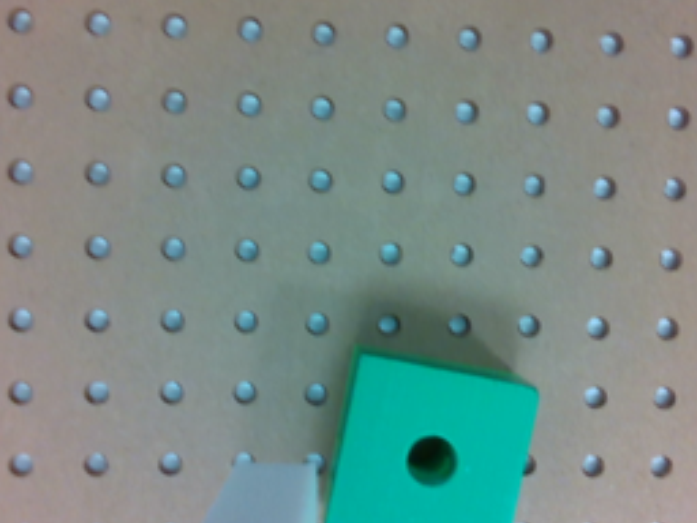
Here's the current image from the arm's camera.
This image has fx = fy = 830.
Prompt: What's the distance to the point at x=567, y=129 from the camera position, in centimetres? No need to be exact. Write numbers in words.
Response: Thirty centimetres

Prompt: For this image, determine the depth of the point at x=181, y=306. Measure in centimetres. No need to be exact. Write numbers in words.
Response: Twenty-nine centimetres

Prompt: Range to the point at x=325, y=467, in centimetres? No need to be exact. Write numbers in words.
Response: Thirty centimetres

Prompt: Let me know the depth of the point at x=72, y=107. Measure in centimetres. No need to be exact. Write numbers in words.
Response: Twenty-eight centimetres

